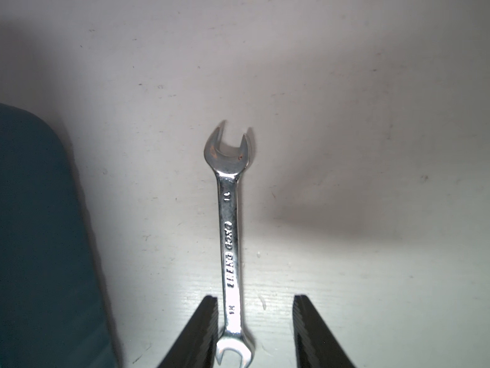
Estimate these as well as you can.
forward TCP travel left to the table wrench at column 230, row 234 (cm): 4
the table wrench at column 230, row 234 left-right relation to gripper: left
